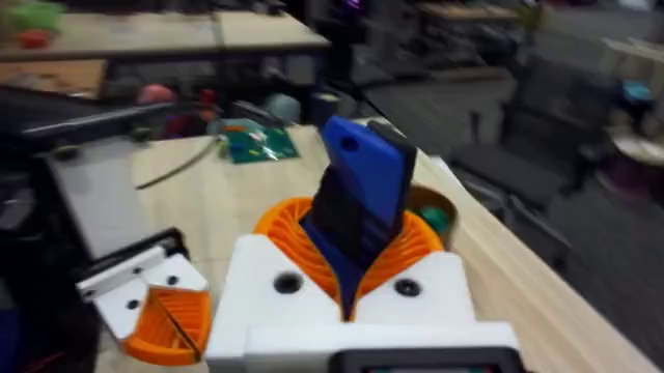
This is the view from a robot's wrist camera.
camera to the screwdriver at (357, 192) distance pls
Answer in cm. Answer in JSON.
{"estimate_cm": 16.4}
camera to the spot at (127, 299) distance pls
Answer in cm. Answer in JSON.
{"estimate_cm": 31.0}
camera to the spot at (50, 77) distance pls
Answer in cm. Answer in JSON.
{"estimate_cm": 149.8}
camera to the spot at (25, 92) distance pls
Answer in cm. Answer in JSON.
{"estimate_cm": 112.9}
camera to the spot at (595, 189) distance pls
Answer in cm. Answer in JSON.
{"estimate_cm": 274.7}
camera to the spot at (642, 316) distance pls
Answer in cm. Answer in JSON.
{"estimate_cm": 176.9}
